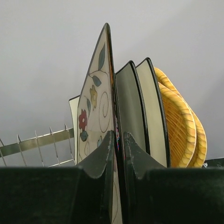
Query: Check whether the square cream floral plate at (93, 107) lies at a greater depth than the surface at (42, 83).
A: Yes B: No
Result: B
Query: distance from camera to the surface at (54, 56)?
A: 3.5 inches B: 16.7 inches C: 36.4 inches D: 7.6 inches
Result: B
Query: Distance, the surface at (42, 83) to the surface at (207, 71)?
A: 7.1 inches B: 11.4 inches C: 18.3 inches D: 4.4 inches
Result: C
